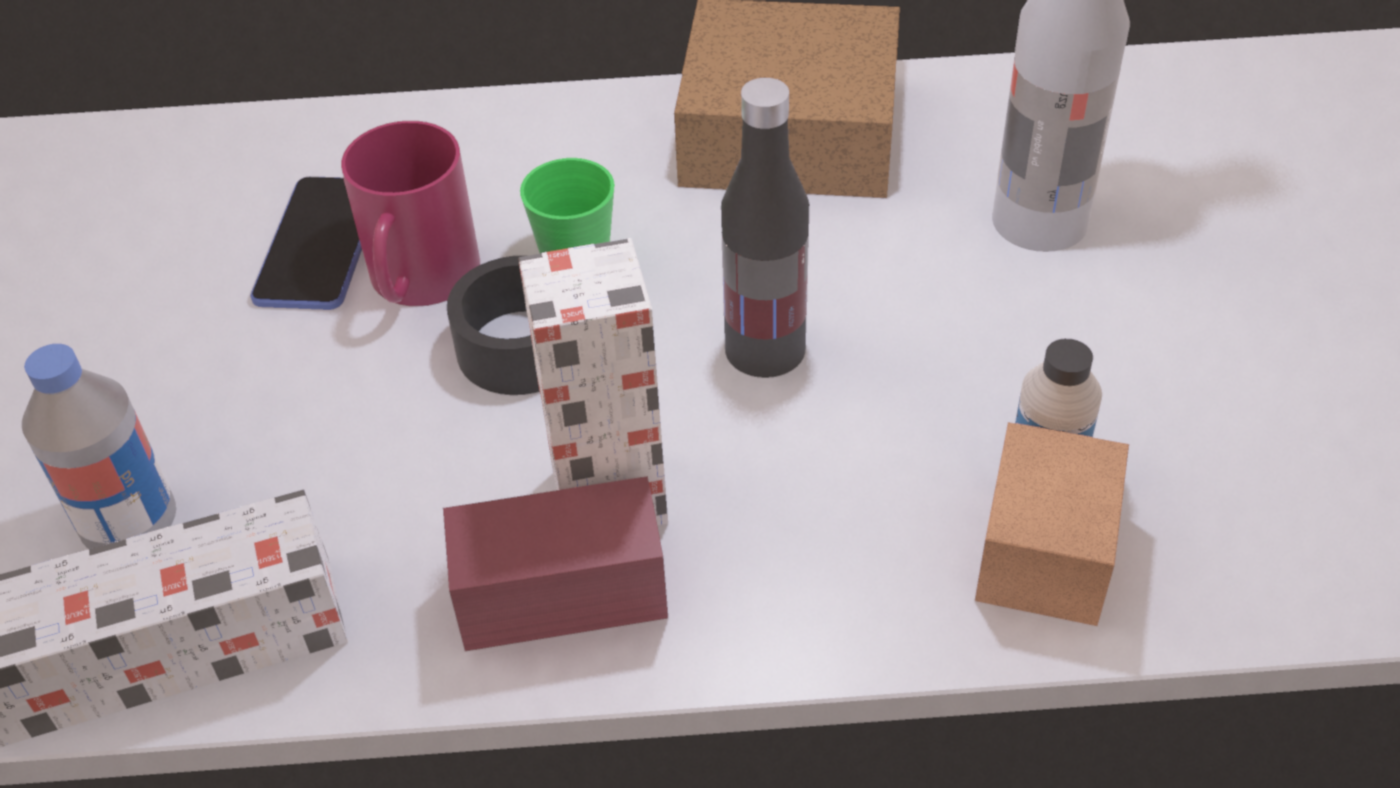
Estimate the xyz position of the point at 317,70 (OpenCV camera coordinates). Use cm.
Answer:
(-67.8, -57.3, 272.0)

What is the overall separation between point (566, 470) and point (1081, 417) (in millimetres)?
330

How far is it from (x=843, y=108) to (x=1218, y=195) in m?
0.313

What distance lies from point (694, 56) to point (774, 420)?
345 mm

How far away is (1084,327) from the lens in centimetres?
114.0

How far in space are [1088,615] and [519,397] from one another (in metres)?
0.425

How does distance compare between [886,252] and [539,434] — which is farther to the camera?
[886,252]

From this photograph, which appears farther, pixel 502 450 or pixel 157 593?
pixel 502 450

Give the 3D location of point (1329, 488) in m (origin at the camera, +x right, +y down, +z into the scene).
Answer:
(0.423, 0.063, 1.030)

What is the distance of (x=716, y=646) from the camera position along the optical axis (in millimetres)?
961

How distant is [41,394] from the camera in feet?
3.078

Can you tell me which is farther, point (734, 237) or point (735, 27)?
point (735, 27)

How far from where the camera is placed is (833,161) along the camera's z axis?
4.014 feet

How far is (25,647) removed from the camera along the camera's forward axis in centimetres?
88.9

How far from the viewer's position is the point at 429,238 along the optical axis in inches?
44.56

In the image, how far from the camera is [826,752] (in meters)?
1.778

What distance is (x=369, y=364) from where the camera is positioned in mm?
1137

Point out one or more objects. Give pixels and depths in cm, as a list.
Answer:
- mug (412, 223): 111.7 cm
- cup (568, 198): 118.9 cm
